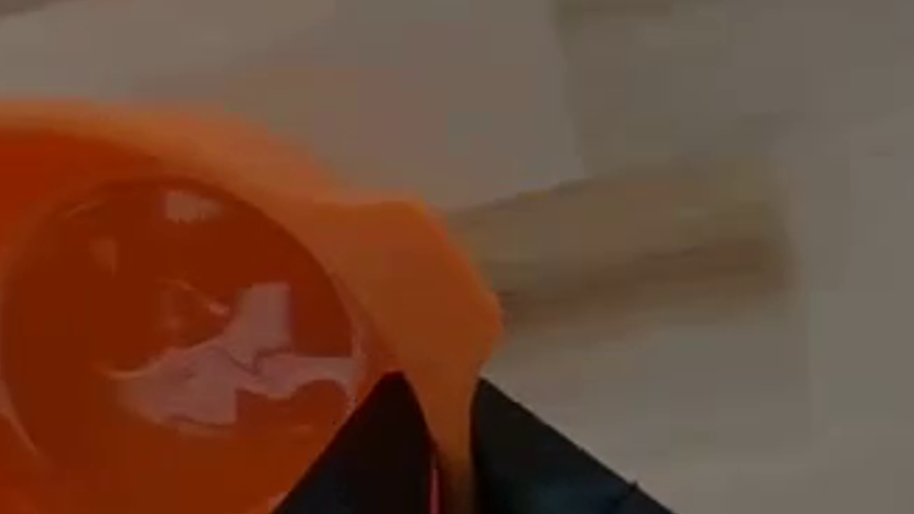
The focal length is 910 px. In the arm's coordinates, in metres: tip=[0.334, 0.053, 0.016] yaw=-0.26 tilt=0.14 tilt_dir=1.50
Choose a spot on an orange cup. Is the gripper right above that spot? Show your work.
Orange cup: at (37, 317)
Going straight down, the gripper lands at: (436, 354)
Error right in the image ≈ -0.059 m
Error up in the image ≈ 0.007 m
Image right, in the arm's axes = (cos(yaw), sin(yaw)) = (cos(-0.26), sin(-0.26)) = (0.966, -0.257)
Image up, in the arm's axes = (-sin(yaw), cos(yaw)) = (0.257, 0.966)
Move = error right × image right + error up × image up = -0.059 × (0.966, -0.257) + 0.007 × (0.257, 0.966) = (-0.055, 0.022) m
New position = tip + move = (0.334, 0.053) + (-0.055, 0.022) = (0.279, 0.075) m
Length of the move = √((-0.055)² + 0.022²) = 0.059 m
Lined up (within 0.02 m)? 0.059 ≥ 0.02, so no
